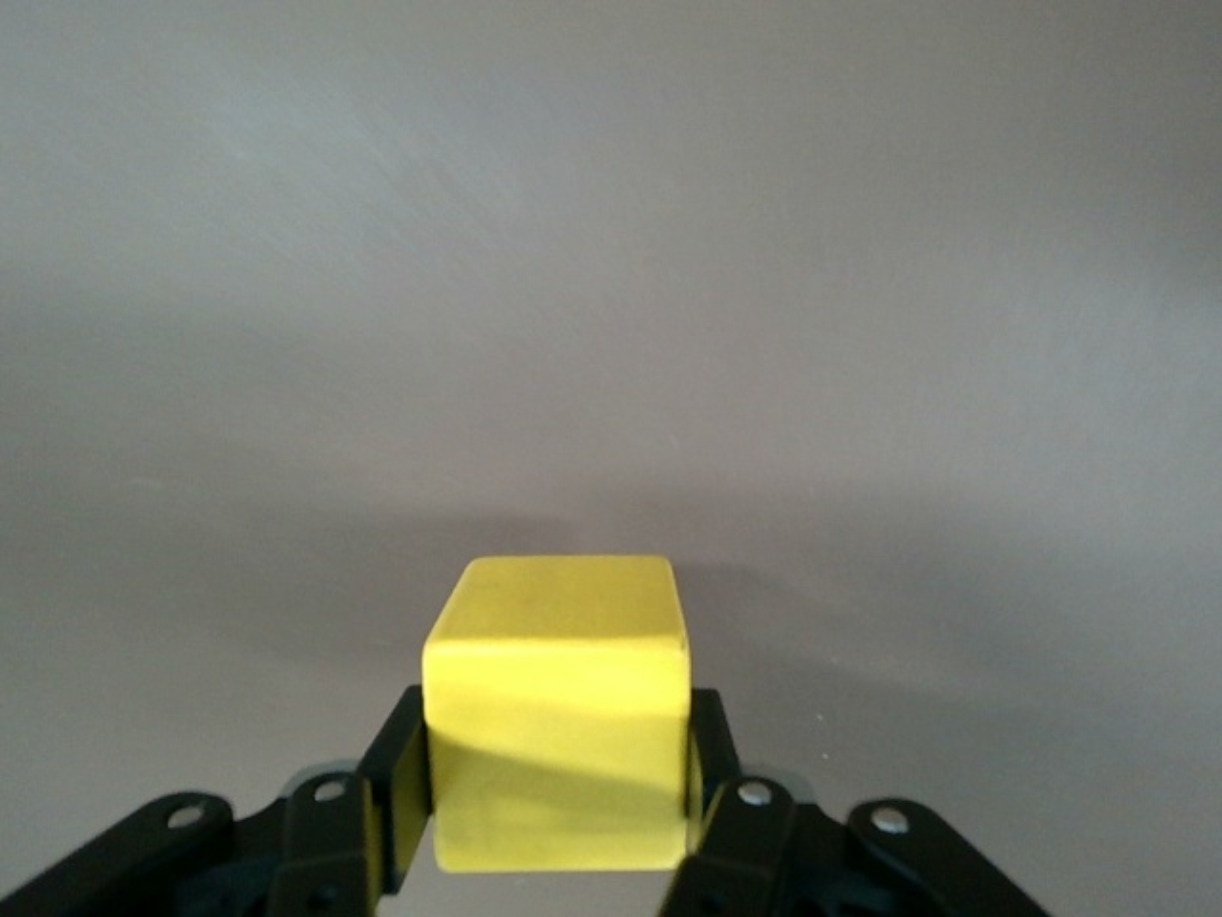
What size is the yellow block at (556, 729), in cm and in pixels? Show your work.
Physical span ≈ 6.9 cm
Edge pixels: (556, 556), (556, 870)
Span in the image = 870 − 556 = 314 px
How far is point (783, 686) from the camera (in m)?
0.238
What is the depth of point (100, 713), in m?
0.249
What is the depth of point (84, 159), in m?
0.222
